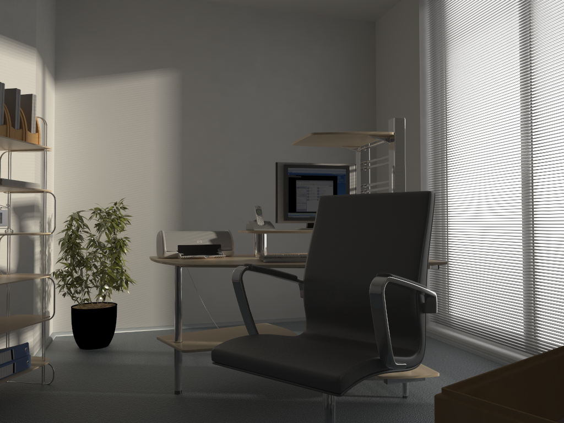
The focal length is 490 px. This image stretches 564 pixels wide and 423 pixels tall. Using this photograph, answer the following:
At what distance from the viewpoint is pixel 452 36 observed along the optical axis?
3.90m

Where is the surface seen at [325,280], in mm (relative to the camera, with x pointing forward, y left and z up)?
(1870, -168, -265)

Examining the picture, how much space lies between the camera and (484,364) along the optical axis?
321 centimetres

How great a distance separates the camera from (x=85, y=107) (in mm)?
4188

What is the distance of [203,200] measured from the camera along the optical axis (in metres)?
4.45

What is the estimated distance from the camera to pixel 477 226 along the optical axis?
358 centimetres

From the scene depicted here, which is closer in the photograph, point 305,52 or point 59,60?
point 59,60

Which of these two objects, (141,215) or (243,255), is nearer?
(243,255)

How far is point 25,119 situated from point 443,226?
308 cm

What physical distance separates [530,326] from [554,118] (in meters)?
1.35

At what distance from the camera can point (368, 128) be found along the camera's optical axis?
4943 mm

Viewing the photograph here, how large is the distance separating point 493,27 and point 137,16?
116 inches

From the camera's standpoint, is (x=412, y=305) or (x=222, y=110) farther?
(x=222, y=110)

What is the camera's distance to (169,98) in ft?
14.4

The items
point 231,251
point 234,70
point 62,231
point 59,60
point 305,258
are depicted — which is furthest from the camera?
point 234,70

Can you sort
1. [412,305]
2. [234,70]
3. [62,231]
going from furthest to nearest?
1. [234,70]
2. [62,231]
3. [412,305]

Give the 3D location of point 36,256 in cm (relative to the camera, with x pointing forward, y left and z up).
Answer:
(341, 171, -31)

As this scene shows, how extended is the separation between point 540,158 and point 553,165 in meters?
0.12

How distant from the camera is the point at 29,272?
3.28 meters

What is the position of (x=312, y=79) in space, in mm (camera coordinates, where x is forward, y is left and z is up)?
(4785, -299, 1292)

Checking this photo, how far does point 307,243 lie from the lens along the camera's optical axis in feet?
15.5

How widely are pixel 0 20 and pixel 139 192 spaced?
66.7 inches

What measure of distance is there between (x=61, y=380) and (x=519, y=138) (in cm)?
323
